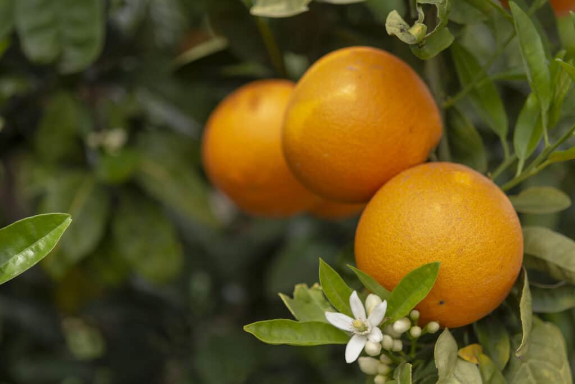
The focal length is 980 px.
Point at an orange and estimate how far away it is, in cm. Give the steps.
Location: (444, 237)
Endpoints: (374, 197), (512, 283)
Apparent span = √((512 − 374)² + (283 − 197)²) = 163 px
True span ≈ 7.1 cm
Depth = focal length × true span ÷ apparent span = 980 × 7.1 ÷ 163 = 42.7 cm
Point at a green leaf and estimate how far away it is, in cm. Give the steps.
Location: (84, 215)
Endpoints: (61, 276), (82, 172)
Apparent span = √((82 − 61)² + (276 − 172)²) = 106 px
True span ≈ 6.7 cm
Depth = focal length × true span ÷ apparent span = 980 × 6.7 ÷ 106 = 61.9 cm
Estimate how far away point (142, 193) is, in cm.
66.5
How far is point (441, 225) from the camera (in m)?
0.42
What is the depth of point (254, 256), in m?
0.85
